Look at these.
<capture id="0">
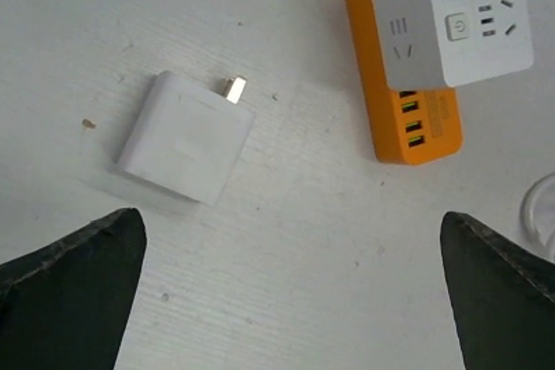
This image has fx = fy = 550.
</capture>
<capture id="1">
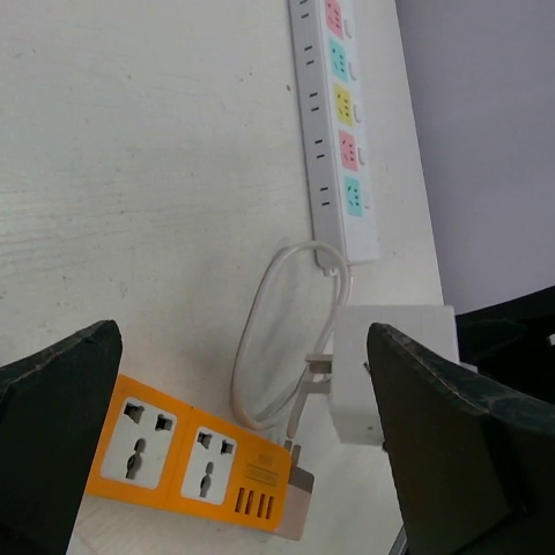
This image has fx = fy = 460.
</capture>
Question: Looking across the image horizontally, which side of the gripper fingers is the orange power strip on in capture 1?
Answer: Left

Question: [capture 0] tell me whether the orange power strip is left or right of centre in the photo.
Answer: Right

